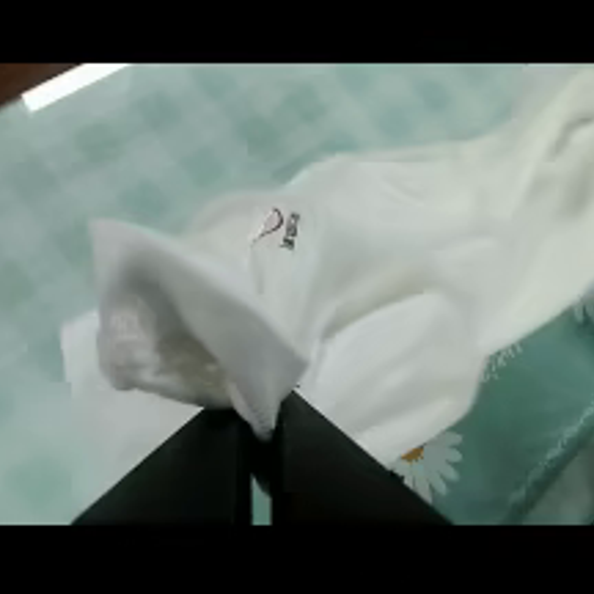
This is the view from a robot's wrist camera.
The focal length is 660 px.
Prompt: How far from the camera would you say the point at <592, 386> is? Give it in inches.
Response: 29.1 inches

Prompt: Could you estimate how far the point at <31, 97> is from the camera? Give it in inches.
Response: 25.3 inches

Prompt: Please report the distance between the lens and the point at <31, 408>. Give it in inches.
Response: 21.8 inches

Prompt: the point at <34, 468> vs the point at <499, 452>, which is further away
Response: the point at <499, 452>

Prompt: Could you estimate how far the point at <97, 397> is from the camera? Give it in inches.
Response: 22.6 inches

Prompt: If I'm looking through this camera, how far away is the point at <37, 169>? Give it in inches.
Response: 24.4 inches

